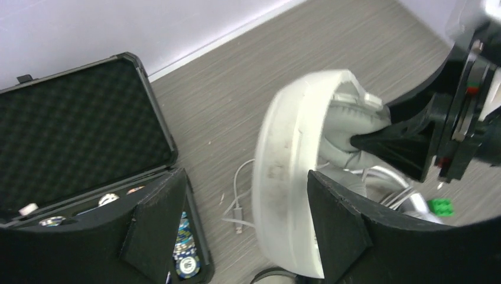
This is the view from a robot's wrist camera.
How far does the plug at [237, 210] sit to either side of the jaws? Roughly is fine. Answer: That's 1 inch to the left.
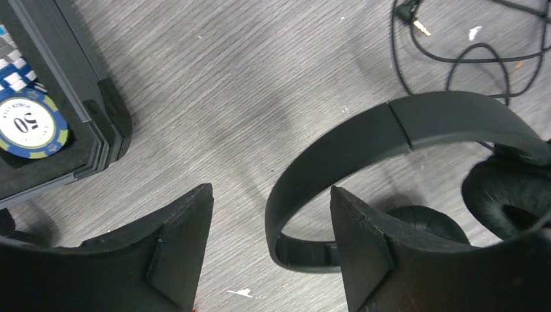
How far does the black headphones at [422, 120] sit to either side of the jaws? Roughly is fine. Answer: That's 2 inches to the right.
